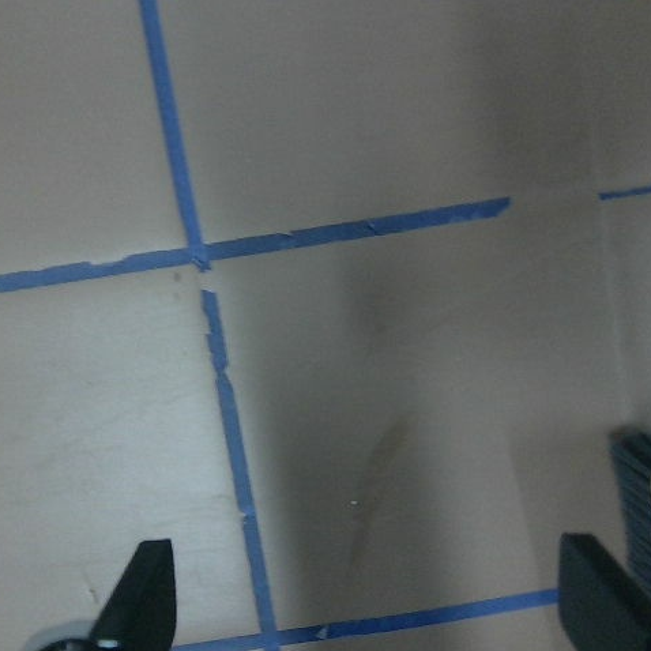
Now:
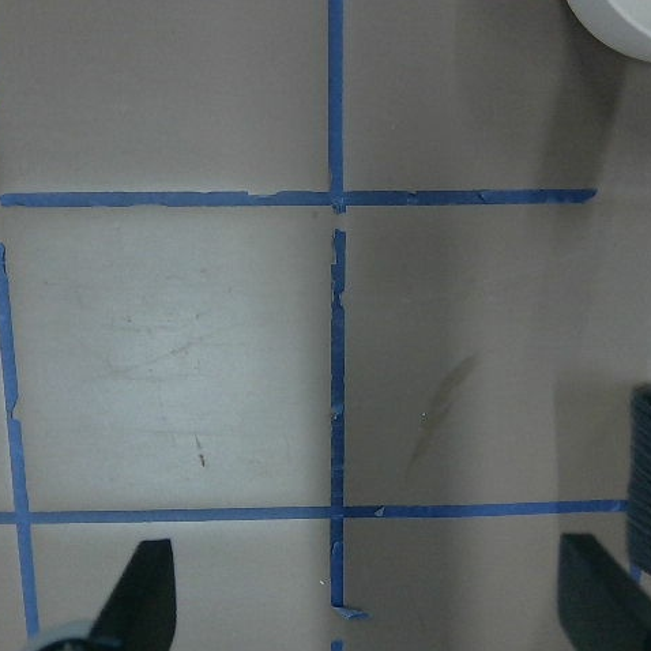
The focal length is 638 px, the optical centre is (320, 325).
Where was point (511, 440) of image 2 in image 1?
[468, 519]
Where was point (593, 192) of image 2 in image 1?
[506, 202]
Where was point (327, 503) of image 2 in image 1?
[256, 630]
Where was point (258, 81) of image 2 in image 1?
[82, 133]
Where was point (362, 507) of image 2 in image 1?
[300, 629]
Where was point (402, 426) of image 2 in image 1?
[329, 520]
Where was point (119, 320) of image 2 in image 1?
out of view
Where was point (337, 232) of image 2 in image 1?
[205, 294]
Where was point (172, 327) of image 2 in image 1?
[28, 437]
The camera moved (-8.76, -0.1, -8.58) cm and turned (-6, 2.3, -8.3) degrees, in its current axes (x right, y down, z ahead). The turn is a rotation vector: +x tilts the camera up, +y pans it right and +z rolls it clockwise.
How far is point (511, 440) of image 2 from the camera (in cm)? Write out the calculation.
Same point in image 1: (468, 519)
Lens distortion: small
With the camera's turn undone = (468, 519) rotated by (6, -2.3, 8.3) degrees = (414, 464)
Shift in x = 414 - 511 = -97 px
Pixels from centre = 414 - 320 = 94 px
Depth = (focal length * move right - pixels from centre * move ahead) / shift = (638 * (-8.76) - 94 * (-8.58)) / (-97) = (-5588.88 - (-806.52)) / (-97) = -4782.36 / (-97) = 49.3 cm
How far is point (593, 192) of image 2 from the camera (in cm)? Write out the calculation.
Same point in image 1: (506, 202)
Lens distortion: small
With the camera's turn undone = (506, 202) rotated by (6, -2.3, 8.3) degrees = (503, 160)
Shift in x = 503 - 593 = -90 px
Pixels from centre = 503 - 320 = 183 px
Depth = (focal length * move right - pixels from centre * move ahead) / shift = (638 * (-8.76) - 183 * (-8.58)) / (-90) = (-5588.88 - (-1570.14)) / (-90) = -4018.74 / (-90) = 44.7 cm
